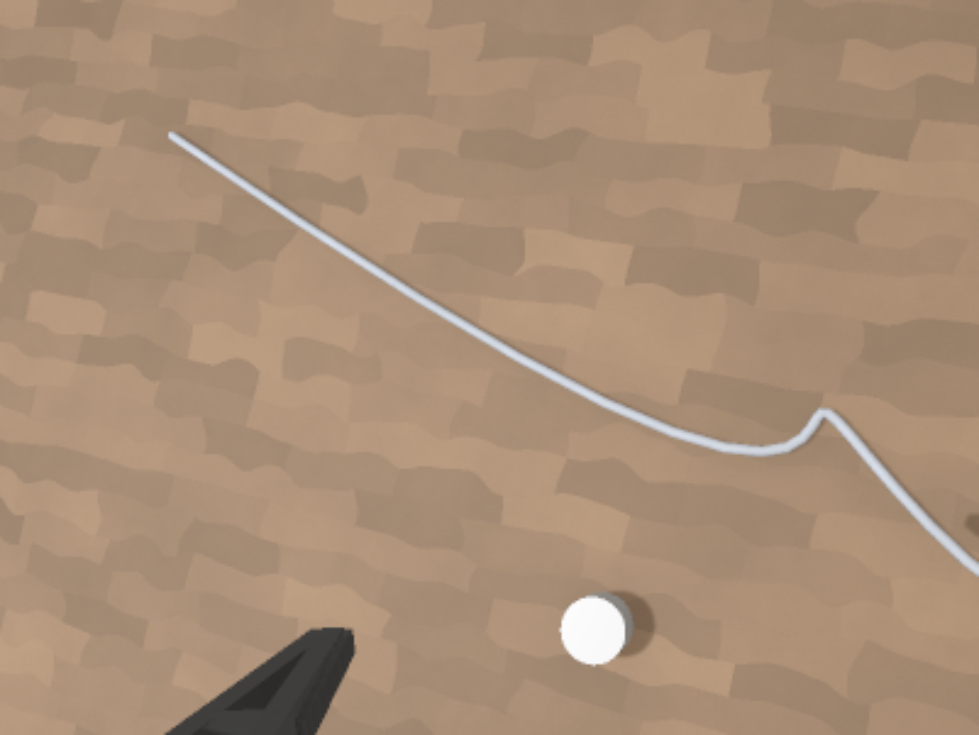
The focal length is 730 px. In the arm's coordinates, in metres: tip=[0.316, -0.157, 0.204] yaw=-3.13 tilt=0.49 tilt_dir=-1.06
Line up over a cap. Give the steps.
Cap: pixel (596, 628)
Going straight down, the gripper lands at: (743, 549)
Offset right in the image ≈ -0.059 m
Offset up in the image ≈ -0.031 m
Image right, in the arm's axes = (cos(yaw), sin(yaw)) = (cos(-3.13), sin(-3.13)) = (-1.000, -0.012)
Image up, in the arm's axes = (-sin(yaw), cos(yaw)) = (0.012, -1.000)
Move = offset right × image right + offset up × image up = -0.059 × (-1.000, -0.012) + (-0.031) × (0.012, -1.000) = (0.059, 0.032) m
New position = tip + move = (0.316, -0.157) + (0.059, 0.032) = (0.375, -0.125) m
Length of the move = √(0.059² + 0.032²) = 0.067 m
Lined up before the move (within 0.02 m)? 0.067 ≥ 0.02, so no
